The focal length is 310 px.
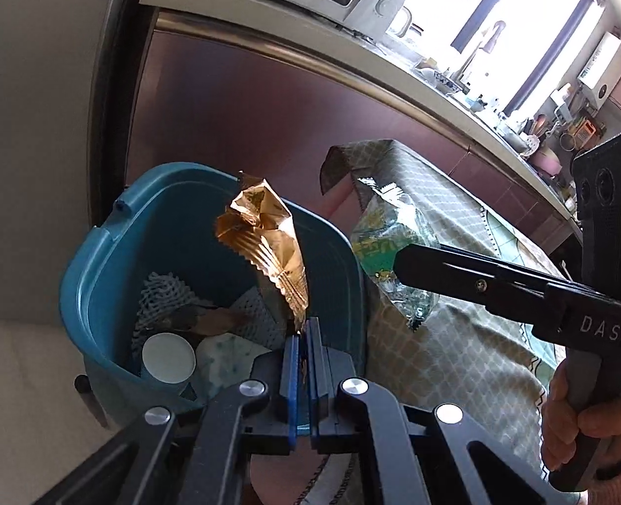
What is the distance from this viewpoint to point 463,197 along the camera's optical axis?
378 millimetres

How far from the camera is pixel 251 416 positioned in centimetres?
7.2

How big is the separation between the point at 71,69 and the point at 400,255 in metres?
0.378

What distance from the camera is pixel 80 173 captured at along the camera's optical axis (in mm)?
325

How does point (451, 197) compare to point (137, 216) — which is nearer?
point (137, 216)

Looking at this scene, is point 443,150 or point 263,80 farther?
point 443,150

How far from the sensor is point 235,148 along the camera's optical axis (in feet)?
1.613

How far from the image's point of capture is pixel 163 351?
0.254 meters

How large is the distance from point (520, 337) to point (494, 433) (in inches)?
5.08

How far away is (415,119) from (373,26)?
25.7cm

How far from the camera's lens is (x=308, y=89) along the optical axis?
0.439 meters

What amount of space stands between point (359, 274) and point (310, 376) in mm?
167

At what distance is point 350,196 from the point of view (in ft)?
1.333

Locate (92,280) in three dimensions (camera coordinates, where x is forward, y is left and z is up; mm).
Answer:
(149, 131, -17)

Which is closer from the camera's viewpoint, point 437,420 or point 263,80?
point 437,420

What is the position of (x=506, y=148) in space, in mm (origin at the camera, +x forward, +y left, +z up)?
(696, -557, 291)

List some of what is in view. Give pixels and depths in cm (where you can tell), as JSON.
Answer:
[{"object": "teal trash bin", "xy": [108, 268], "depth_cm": 17.1}, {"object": "green wrapper", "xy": [388, 247]}, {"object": "maroon cabinet", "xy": [272, 119], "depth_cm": 46.6}, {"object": "crumpled gold wrapper", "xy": [265, 247], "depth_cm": 11.8}]

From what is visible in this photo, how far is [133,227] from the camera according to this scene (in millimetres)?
197
